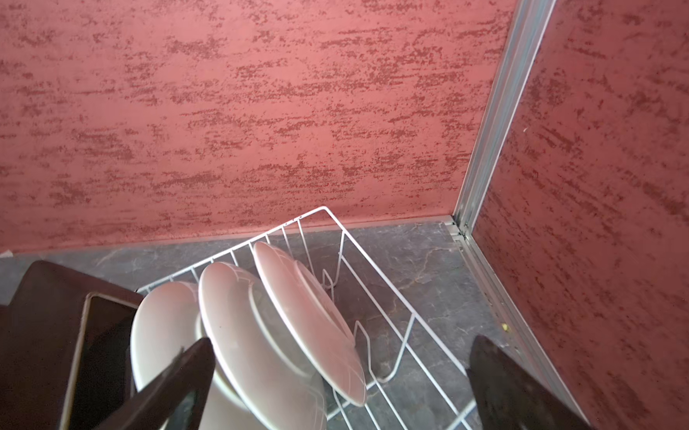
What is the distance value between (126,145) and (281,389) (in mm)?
436

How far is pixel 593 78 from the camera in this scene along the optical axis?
302mm

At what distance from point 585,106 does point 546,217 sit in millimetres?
144

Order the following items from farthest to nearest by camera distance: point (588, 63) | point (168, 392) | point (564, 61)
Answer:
point (564, 61), point (588, 63), point (168, 392)

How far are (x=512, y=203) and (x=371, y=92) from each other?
0.296 m

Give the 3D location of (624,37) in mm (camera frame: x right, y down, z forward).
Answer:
(285, -170, 268)

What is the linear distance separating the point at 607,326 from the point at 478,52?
37.6 cm

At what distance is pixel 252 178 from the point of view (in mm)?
480

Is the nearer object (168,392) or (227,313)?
(168,392)

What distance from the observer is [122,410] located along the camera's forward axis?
0.215ft

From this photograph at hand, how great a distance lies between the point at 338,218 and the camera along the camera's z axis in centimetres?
56.6

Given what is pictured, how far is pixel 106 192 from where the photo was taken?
1.528 ft

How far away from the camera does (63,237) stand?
0.524 meters

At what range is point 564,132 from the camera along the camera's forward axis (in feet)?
1.129

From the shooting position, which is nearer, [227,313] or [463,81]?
[227,313]

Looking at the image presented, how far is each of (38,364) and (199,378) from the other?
17.5cm

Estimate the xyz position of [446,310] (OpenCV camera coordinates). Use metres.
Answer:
(0.156, 0.137, 0.413)

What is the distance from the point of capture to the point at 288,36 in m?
0.346

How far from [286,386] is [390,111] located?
0.383 meters

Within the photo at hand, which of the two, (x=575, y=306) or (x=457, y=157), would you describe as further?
(x=457, y=157)

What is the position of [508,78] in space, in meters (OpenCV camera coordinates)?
(0.252, -0.198, 0.403)

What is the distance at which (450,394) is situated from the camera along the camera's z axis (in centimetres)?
33.3

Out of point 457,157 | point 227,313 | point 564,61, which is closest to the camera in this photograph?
point 227,313
